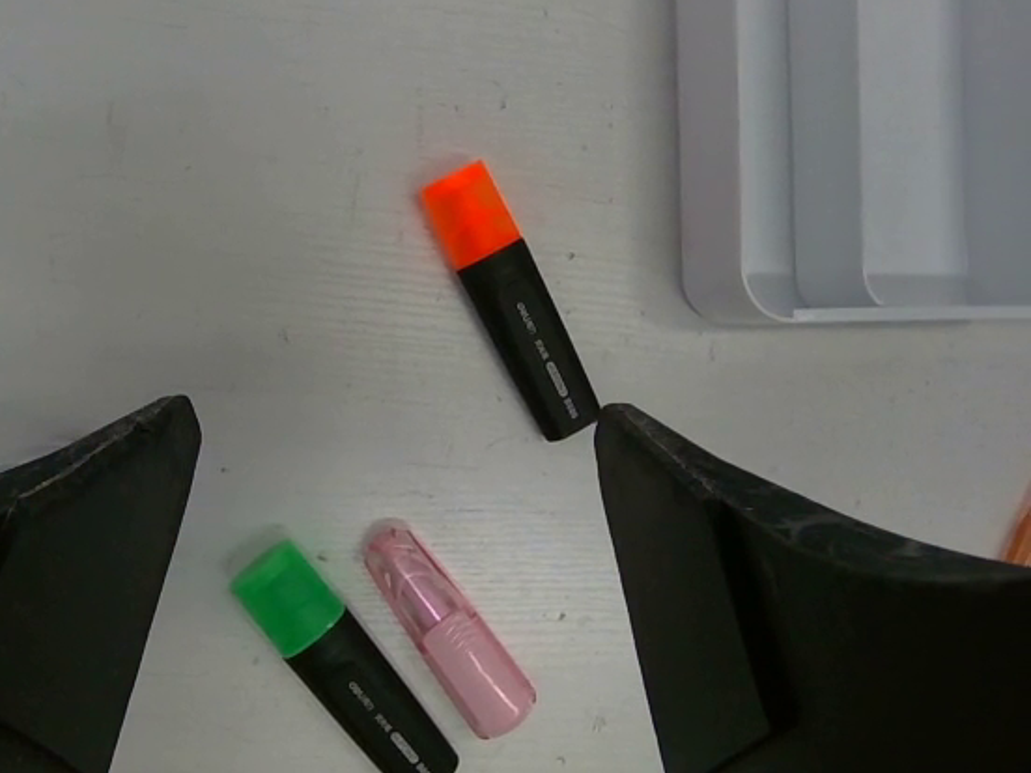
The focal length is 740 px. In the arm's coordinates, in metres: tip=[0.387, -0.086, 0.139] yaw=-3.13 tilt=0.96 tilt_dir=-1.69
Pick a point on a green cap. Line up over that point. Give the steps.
Green cap: pixel (277, 589)
Where the gripper would land: (347, 403)
Offset right in the image ~ -0.024 m
Offset up in the image ~ -0.062 m
Image right, in the arm's axes = (cos(yaw), sin(yaw)) = (cos(-3.13), sin(-3.13)) = (-1.000, -0.012)
Image up, in the arm's axes = (-sin(yaw), cos(yaw)) = (0.012, -1.000)
Move = offset right * image right + offset up * image up = -0.024 * (-1.000, -0.012) + (-0.062) * (0.012, -1.000) = (0.023, 0.062) m
Goal = tip + move = (0.387, -0.086) + (0.023, 0.062) = (0.410, -0.024) m
Length of the move = sqrt(0.023**2 + 0.062**2) = 0.066 m
Lined up before moving (within 0.02 m)? 0.066 >= 0.02, so no
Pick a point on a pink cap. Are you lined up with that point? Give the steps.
Pink cap: pixel (490, 688)
Where the gripper would land: (347, 403)
Offset right in the image ~ 0.051 m
Offset up in the image ~ -0.102 m
Image right, in the arm's axes = (cos(yaw), sin(yaw)) = (cos(-3.13), sin(-3.13)) = (-1.000, -0.012)
Image up, in the arm's axes = (-sin(yaw), cos(yaw)) = (0.012, -1.000)
Move = offset right * image right + offset up * image up = 0.051 * (-1.000, -0.012) + (-0.102) * (0.012, -1.000) = (-0.052, 0.101) m
Goal = tip + move = (0.387, -0.086) + (-0.052, 0.101) = (0.335, 0.015) m
Length of the move = sqrt((-0.052)**2 + 0.101**2) = 0.114 m
Lined up (within 0.02 m)? 0.114 >= 0.02, so no
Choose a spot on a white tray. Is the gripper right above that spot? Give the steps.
White tray: pixel (854, 12)
Where the gripper would land: (347, 403)
Offset right in the image ~ 0.191 m
Offset up in the image ~ 0.149 m
Image right, in the arm's axes = (cos(yaw), sin(yaw)) = (cos(-3.13), sin(-3.13)) = (-1.000, -0.012)
Image up, in the arm's axes = (-sin(yaw), cos(yaw)) = (0.012, -1.000)
Move = offset right * image right + offset up * image up = 0.191 * (-1.000, -0.012) + 0.149 * (0.012, -1.000) = (-0.189, -0.151) m
Goal = tip + move = (0.387, -0.086) + (-0.189, -0.151) = (0.198, -0.237) m
Length of the move = sqrt((-0.189)**2 + (-0.151)**2) = 0.242 m
Lined up (within 0.02 m)? 0.242 >= 0.02, so no
